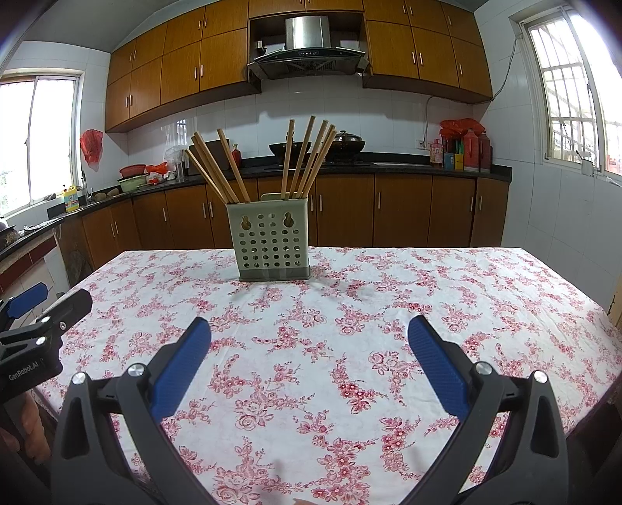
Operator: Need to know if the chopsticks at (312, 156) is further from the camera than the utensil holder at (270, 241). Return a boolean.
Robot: False
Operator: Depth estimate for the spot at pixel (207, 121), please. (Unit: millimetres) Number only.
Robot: 1790
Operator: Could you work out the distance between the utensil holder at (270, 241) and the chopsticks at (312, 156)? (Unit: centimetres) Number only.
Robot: 15.0
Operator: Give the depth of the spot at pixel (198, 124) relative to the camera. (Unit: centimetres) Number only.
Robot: 179.9
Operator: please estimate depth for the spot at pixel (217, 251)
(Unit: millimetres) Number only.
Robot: 533
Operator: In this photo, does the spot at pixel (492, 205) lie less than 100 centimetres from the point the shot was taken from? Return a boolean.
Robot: False
